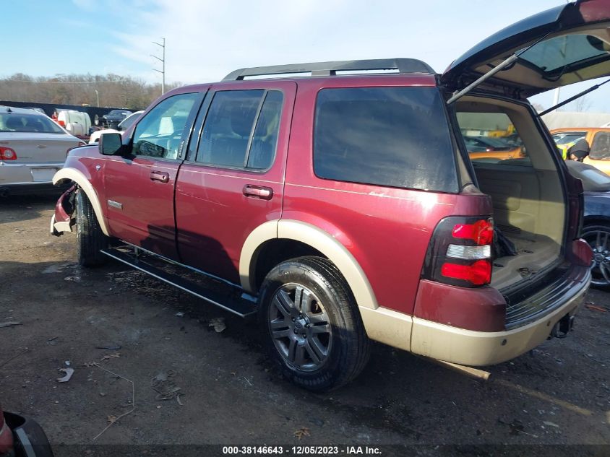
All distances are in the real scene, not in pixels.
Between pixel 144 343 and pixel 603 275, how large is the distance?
4.91 meters

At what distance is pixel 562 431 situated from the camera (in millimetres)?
2618

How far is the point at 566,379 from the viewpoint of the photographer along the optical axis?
10.4ft

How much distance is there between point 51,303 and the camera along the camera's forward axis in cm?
403

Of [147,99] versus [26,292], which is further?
[147,99]

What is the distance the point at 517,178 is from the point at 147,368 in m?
3.21

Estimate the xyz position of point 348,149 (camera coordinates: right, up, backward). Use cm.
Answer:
(26, 47, -258)

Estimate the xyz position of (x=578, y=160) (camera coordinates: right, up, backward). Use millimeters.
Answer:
(4001, 994, -6277)

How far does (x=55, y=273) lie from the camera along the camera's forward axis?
4.80m

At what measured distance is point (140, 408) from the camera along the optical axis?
263 cm

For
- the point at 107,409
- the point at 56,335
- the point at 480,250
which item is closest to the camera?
the point at 480,250

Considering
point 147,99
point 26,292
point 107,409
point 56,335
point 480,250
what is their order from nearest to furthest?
point 480,250 < point 107,409 < point 56,335 < point 26,292 < point 147,99

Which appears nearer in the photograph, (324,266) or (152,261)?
(324,266)

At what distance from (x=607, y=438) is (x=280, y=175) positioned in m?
2.57

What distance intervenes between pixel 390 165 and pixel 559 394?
81.9 inches

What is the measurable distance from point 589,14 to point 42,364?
3.78 m

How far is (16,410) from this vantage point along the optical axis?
254 centimetres

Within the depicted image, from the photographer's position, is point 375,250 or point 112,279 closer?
point 375,250

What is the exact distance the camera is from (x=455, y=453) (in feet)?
7.85

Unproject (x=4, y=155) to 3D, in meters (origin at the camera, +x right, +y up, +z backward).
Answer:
(-4.91, 1.19, -7.02)

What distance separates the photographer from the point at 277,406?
2733 mm

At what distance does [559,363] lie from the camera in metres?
3.40

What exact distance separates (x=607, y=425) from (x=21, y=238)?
22.5ft
